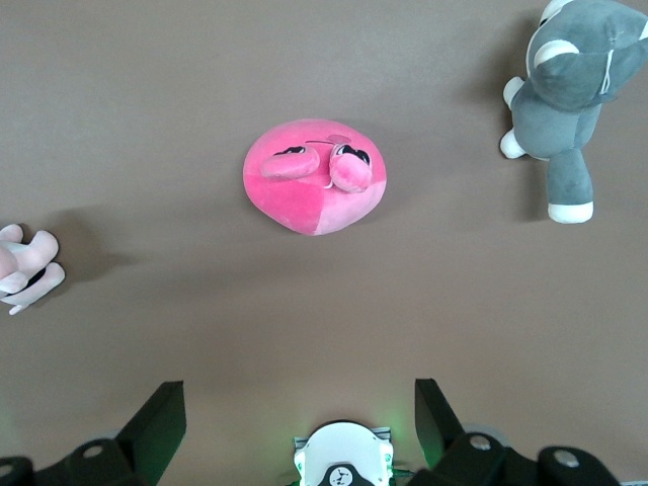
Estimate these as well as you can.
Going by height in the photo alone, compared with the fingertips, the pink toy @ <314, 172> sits higher.
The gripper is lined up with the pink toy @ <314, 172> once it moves 0.000 m to the right and 0.108 m up.
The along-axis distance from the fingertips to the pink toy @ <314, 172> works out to 0.289 m.
